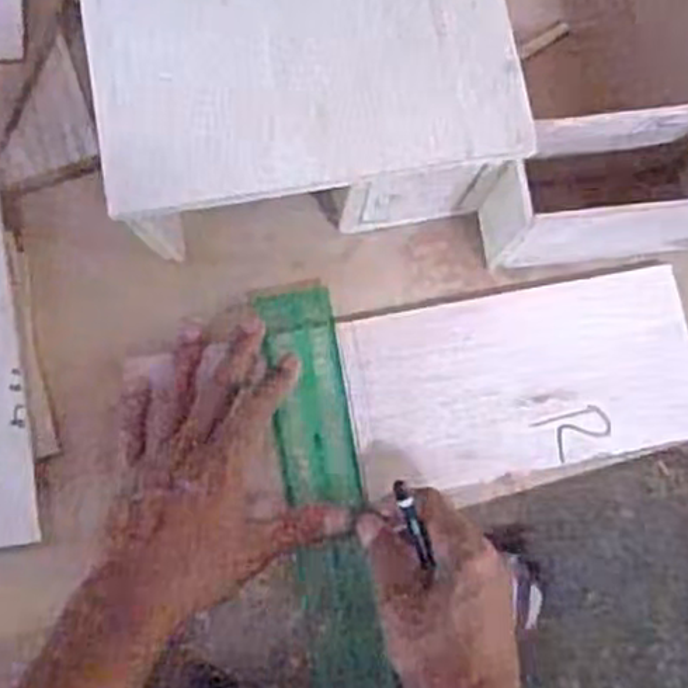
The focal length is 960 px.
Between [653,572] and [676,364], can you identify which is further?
[653,572]

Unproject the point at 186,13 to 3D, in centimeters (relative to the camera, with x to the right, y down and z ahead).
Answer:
(-8.3, -17.3, 48.8)

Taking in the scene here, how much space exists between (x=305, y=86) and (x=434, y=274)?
0.167 metres

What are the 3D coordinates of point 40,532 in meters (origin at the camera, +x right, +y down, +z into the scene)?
(-0.173, 0.106, 0.556)

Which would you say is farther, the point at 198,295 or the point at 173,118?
the point at 198,295

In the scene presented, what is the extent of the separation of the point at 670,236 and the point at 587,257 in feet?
0.170

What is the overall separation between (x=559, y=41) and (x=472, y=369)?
23.3cm

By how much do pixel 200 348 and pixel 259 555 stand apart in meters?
0.129

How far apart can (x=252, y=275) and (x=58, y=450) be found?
0.521 ft

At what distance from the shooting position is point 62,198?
1.976 feet

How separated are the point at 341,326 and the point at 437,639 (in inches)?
7.50

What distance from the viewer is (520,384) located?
60.4cm

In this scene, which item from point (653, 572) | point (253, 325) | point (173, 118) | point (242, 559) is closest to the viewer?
point (173, 118)

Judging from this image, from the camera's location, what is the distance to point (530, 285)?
62.2cm

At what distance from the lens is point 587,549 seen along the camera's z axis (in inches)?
55.29

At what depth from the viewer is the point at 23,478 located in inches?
21.87

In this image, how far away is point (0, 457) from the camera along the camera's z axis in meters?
0.556

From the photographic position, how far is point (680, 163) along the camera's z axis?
58.6 centimetres

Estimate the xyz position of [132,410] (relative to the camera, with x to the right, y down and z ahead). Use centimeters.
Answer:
(-12.7, 3.9, 57.9)

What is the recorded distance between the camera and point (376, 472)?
587 millimetres

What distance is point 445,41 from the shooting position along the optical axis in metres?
0.498

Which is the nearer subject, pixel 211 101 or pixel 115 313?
pixel 211 101

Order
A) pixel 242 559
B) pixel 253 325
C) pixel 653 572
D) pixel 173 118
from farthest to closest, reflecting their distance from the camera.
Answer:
pixel 653 572 > pixel 253 325 > pixel 242 559 > pixel 173 118
